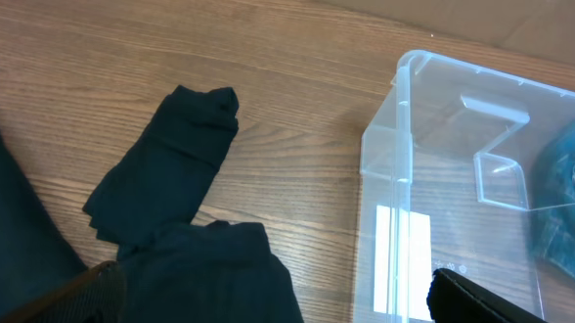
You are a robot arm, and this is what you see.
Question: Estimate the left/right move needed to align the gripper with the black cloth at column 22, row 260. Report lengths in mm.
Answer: 221 millimeters left

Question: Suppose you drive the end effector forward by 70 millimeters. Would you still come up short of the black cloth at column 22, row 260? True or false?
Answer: True

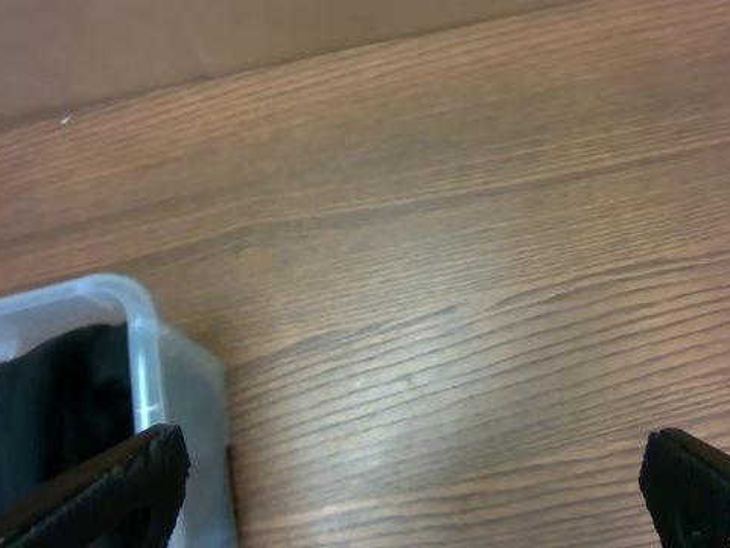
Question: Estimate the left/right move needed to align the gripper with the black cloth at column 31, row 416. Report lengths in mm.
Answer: 177 millimeters left

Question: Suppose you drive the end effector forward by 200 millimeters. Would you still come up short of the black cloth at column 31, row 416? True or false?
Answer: False

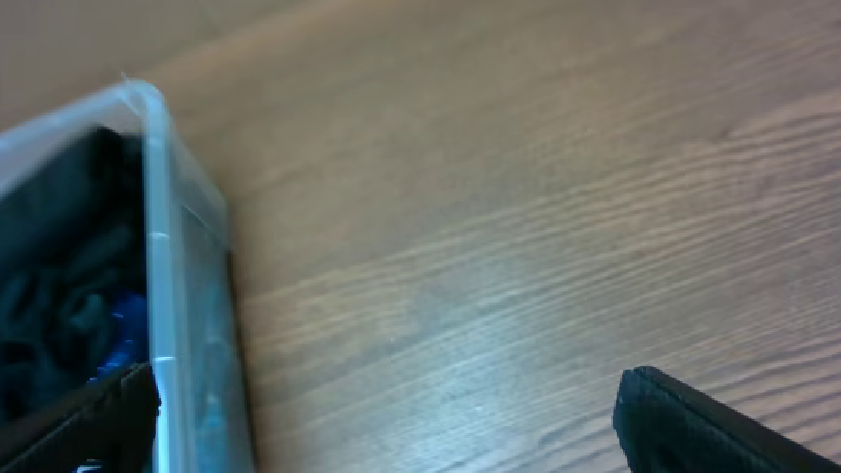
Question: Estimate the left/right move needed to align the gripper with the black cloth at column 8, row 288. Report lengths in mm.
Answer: 225 millimeters left

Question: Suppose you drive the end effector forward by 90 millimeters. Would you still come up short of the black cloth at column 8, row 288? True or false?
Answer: True

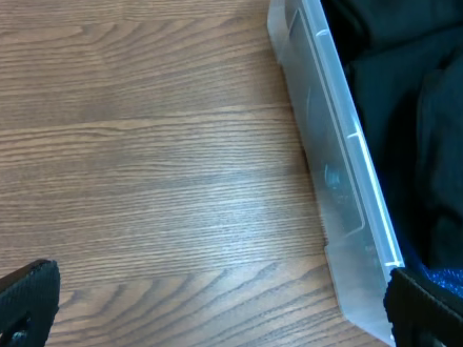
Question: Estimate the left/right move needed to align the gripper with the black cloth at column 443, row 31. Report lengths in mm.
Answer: 173 millimeters right

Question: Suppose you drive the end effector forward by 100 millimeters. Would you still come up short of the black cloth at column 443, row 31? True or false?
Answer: True

